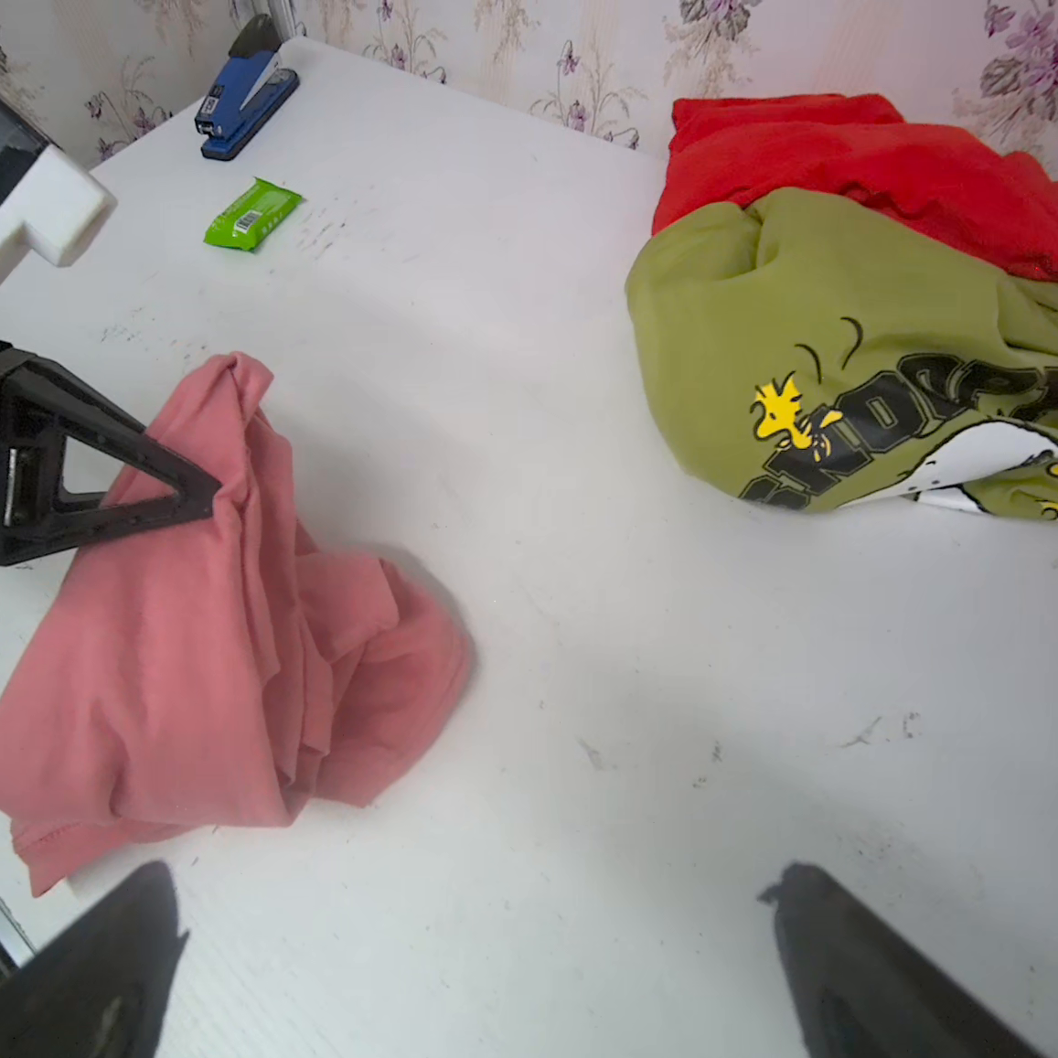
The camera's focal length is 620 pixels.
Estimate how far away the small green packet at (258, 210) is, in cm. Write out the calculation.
Real size ≈ 7.9 cm
Opposite edges: (222, 247), (281, 187)
Size in the image = sqrt((281 - 222)^2 + (247 - 187)^2) = 84 px
Depth = focal length * real size / size in the image = 620 * 7.9 / 84 = 58.3 cm
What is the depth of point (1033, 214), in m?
0.321
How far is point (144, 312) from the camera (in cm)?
51.7
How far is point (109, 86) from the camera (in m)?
0.665
